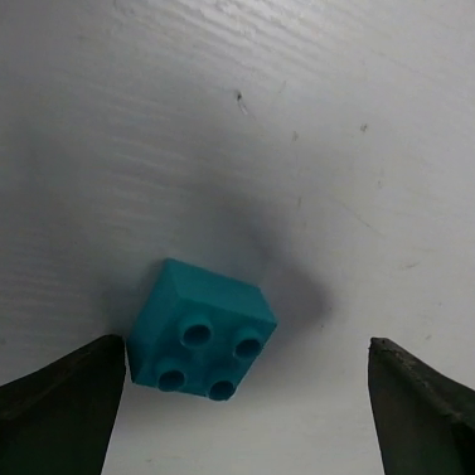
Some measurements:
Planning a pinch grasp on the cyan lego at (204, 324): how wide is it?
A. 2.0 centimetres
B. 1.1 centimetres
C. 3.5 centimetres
C
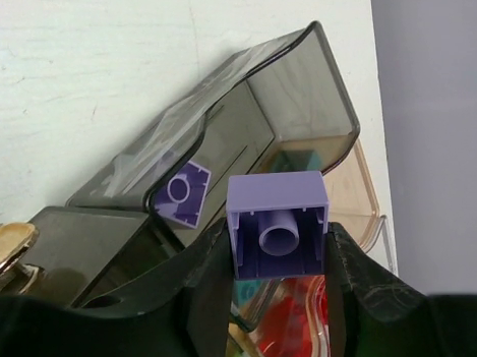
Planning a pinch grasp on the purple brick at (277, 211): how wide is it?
3.2 centimetres
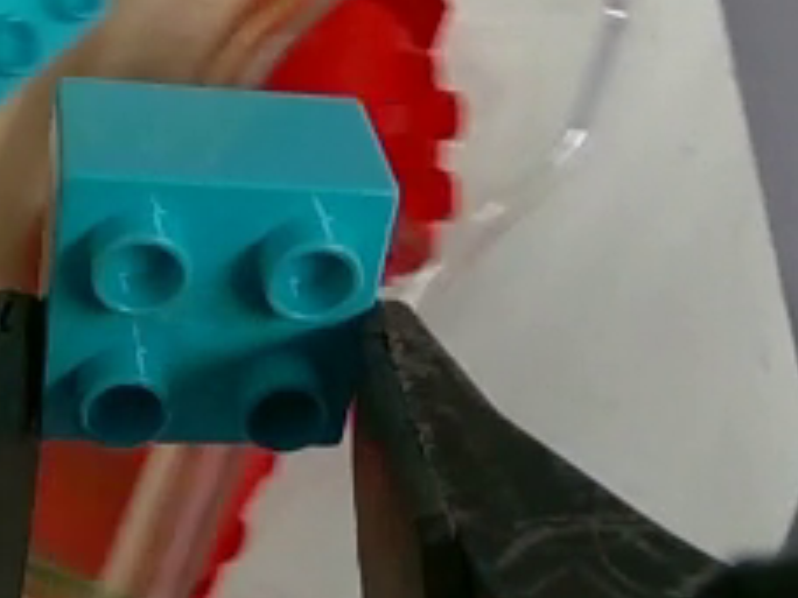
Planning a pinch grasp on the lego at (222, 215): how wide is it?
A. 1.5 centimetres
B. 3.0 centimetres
B
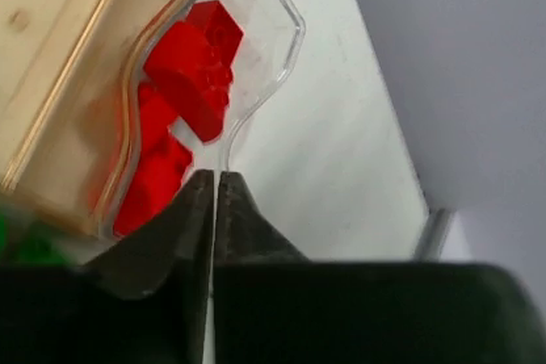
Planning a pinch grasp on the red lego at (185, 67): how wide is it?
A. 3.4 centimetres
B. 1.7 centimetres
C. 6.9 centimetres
A
